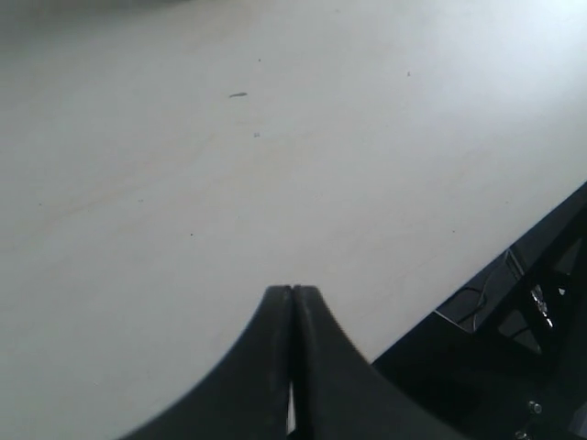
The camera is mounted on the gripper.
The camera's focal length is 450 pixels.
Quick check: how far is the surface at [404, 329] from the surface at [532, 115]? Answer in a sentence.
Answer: The 3D distance between the surface at [404, 329] and the surface at [532, 115] comes to 0.233 metres.
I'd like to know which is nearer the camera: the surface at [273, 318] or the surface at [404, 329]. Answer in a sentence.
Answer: For the surface at [273, 318] versus the surface at [404, 329], closer to the camera is the surface at [273, 318].
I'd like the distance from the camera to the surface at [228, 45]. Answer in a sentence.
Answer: The surface at [228, 45] appears at a camera distance of 0.335 metres.
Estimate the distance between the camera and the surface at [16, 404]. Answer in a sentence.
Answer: Looking through the camera, the surface at [16, 404] is about 0.260 metres away.
